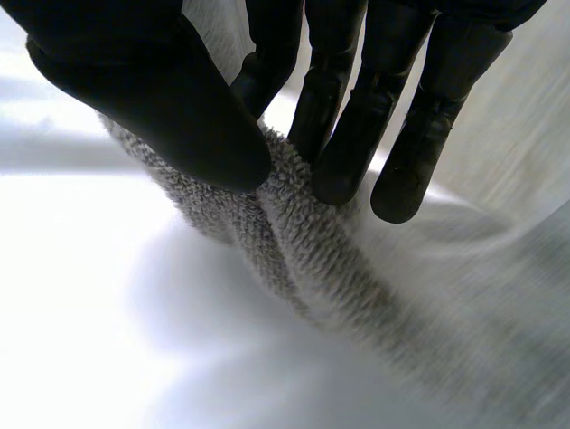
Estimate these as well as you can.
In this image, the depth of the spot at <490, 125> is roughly 0.579 m.
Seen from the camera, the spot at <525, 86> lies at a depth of 0.537 m.
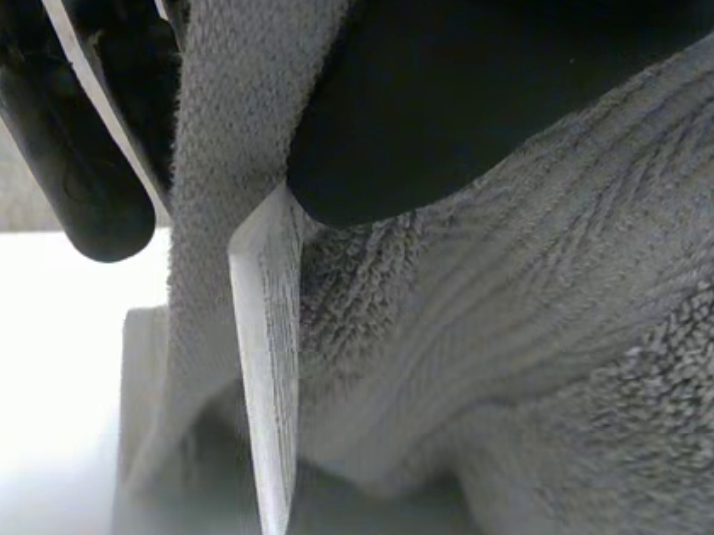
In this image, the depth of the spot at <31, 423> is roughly 0.290 m.
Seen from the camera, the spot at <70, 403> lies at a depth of 0.308 m.
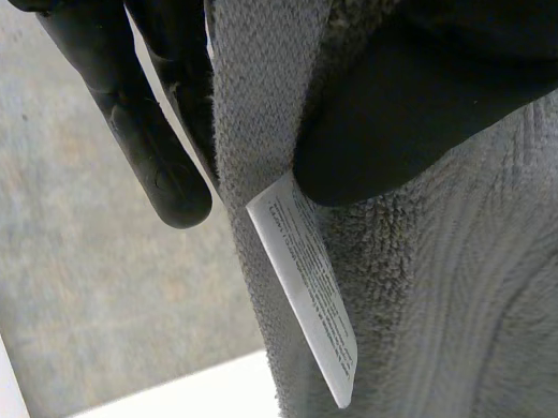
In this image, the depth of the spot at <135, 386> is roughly 0.695 m.
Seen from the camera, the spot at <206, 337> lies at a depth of 0.715 m.
